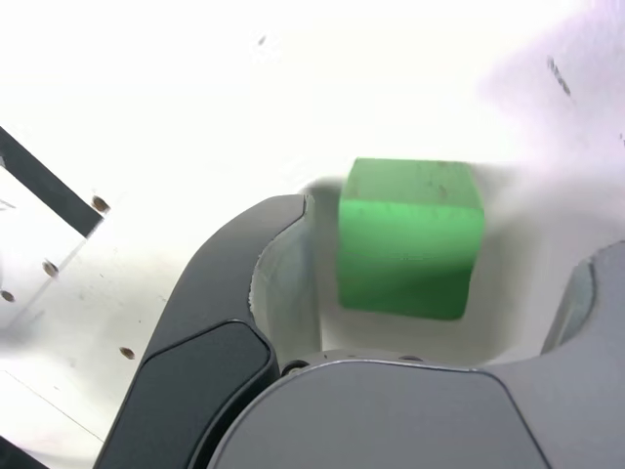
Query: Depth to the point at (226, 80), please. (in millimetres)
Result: 138 millimetres
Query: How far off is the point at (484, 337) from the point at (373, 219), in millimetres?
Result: 100 millimetres
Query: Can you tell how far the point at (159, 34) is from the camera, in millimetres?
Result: 135 millimetres
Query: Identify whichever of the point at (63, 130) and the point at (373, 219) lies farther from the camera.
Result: the point at (63, 130)
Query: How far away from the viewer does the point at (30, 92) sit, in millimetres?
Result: 159 millimetres
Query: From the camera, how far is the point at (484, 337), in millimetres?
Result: 168 millimetres
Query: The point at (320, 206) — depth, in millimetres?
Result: 155 millimetres
